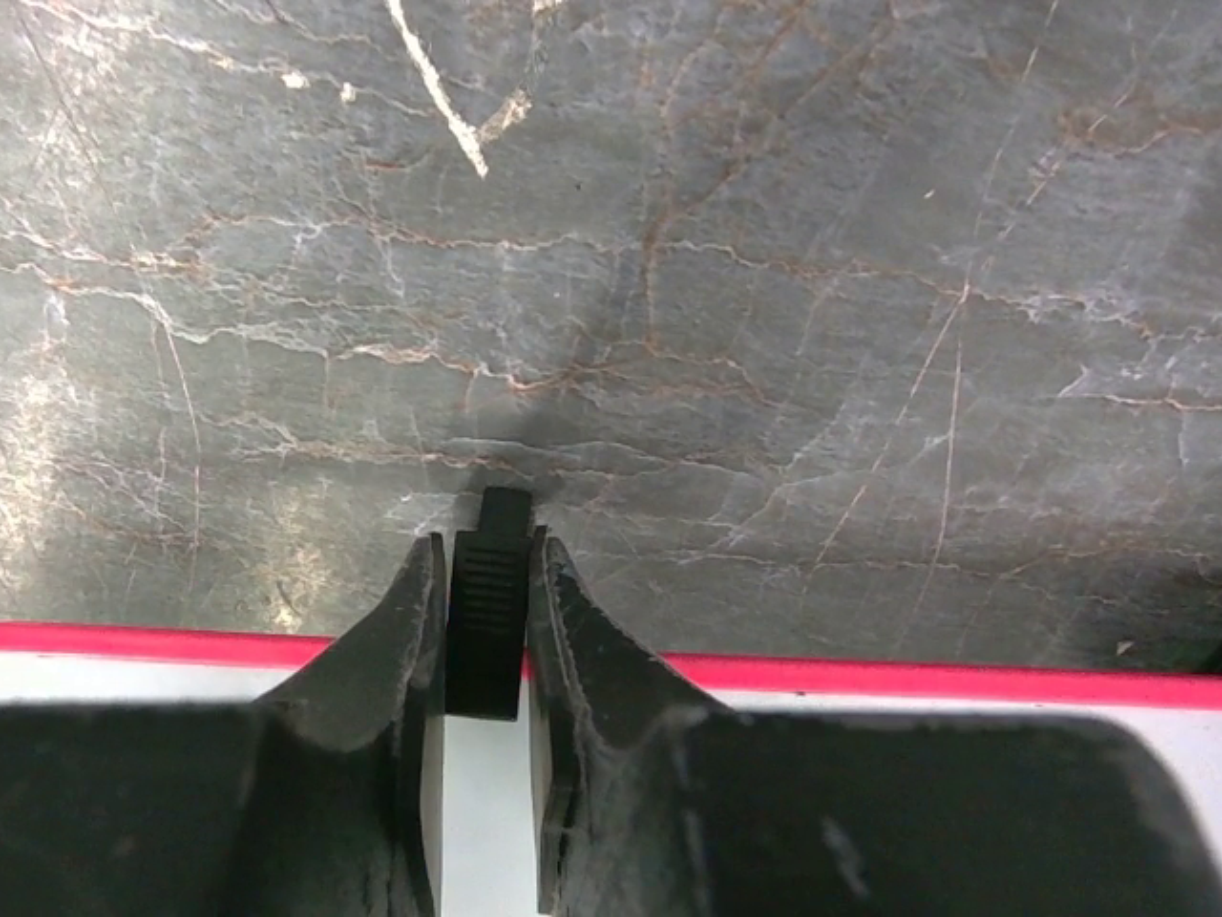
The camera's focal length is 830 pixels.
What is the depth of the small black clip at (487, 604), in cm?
14.5
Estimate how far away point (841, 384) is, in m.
0.14
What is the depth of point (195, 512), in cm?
16.1
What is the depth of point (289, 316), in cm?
13.2
